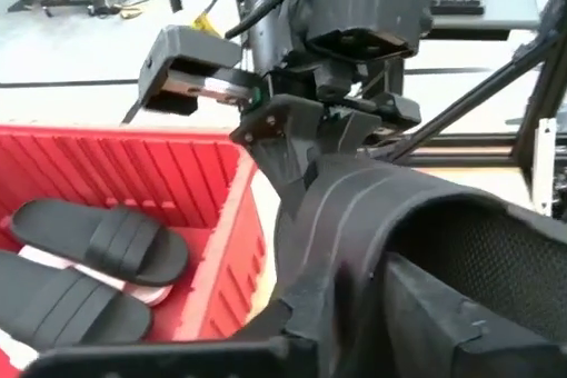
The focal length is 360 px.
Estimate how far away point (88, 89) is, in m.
2.67
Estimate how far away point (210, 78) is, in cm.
18.3
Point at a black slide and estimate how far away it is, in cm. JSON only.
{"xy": [112, 240], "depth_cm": 47.4}
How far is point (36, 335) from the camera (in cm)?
39.5
